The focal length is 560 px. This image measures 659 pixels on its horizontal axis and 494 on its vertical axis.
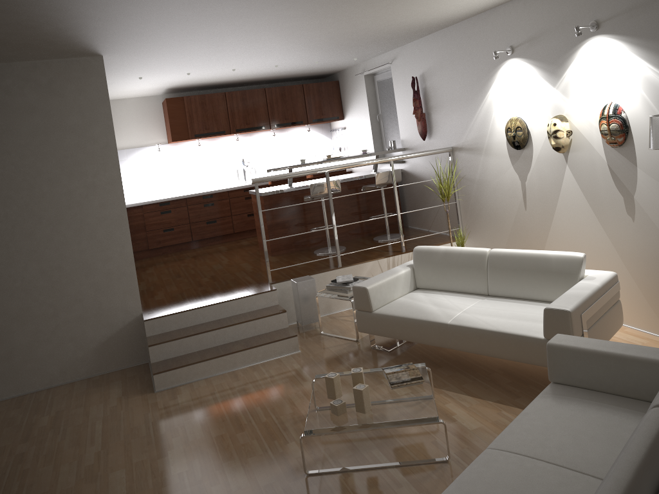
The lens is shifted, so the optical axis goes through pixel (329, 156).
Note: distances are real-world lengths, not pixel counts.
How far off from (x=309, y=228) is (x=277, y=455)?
3.85 meters

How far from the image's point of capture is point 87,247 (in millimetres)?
4967

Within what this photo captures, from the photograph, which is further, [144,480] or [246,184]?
[246,184]

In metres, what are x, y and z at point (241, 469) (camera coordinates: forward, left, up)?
(3.21, 0.50, -1.78)

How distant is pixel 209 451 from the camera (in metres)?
3.44

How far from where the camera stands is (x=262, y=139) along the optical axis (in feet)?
30.3

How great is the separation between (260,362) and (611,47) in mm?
3732

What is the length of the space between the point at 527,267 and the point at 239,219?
509 cm

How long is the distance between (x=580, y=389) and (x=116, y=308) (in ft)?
12.7

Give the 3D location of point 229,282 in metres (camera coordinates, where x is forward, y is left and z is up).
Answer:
(5.86, 1.04, -1.30)

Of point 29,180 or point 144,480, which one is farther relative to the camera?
point 29,180

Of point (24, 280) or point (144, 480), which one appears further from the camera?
point (24, 280)

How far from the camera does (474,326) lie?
3.86 m

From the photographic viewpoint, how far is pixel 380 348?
4684mm

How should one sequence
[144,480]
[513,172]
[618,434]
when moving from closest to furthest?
1. [618,434]
2. [144,480]
3. [513,172]

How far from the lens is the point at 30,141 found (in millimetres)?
4819

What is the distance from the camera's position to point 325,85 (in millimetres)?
8982

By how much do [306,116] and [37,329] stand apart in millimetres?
5030

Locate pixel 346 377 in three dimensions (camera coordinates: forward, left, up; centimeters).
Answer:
(365, -11, -143)

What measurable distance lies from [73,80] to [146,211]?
3.37 meters

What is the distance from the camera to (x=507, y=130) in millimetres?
5374

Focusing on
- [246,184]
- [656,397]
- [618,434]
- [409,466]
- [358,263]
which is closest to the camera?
[656,397]

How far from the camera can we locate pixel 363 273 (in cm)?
592
